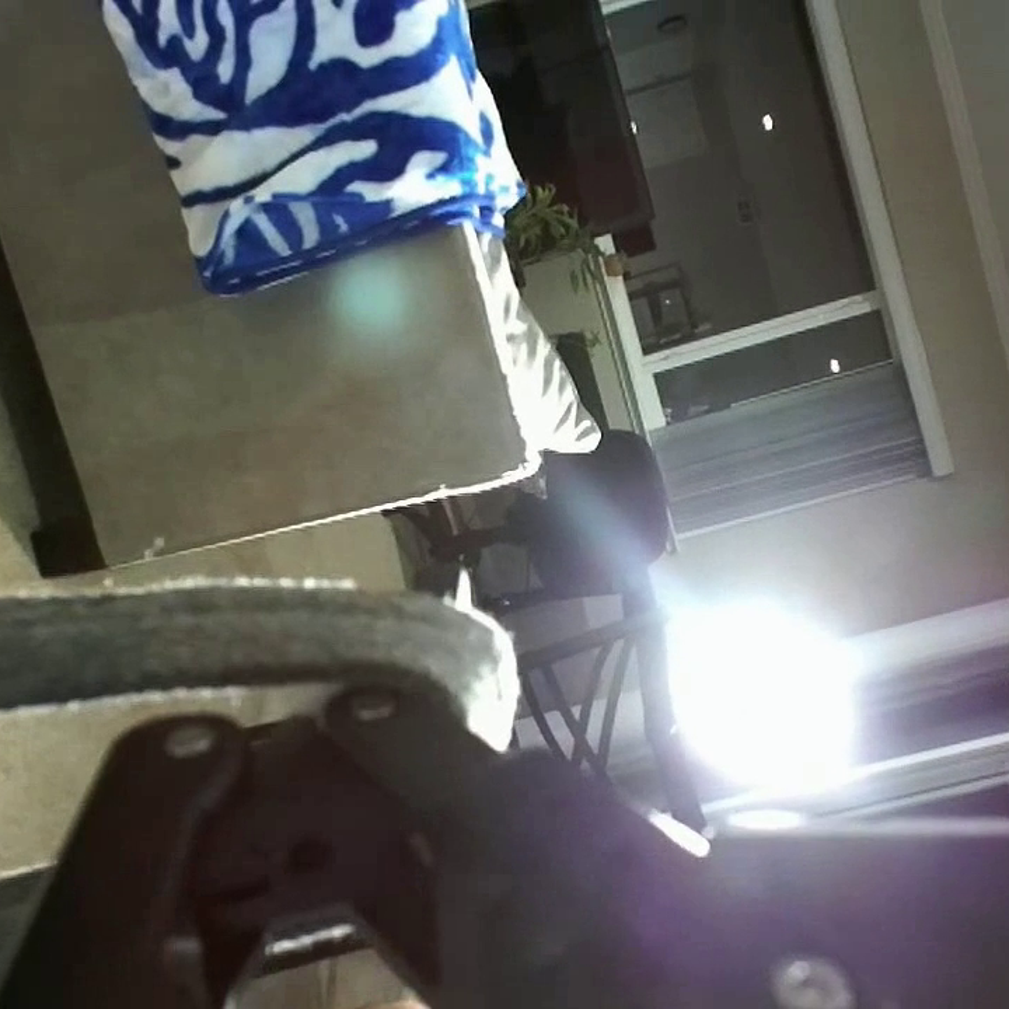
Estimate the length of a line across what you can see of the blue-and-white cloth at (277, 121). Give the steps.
True span ≈ 41.0 cm
Endpoints: (162, 148), (480, 74)
Span in the image = sqrt((480 - 162)^2 + (148 - 74)^2) = 326 px
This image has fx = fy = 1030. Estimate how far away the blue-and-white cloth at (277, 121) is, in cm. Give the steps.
Distance = focal length * true span / span in the image = 1030 * 41.0 / 326 = 129.5 cm
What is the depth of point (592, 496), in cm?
329.9
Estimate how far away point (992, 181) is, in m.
3.779
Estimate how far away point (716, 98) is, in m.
4.252
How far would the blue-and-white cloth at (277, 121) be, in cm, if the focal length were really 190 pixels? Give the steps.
Distance = focal length * true span / span in the image = 190 * 41.0 / 326 = 23.9 cm
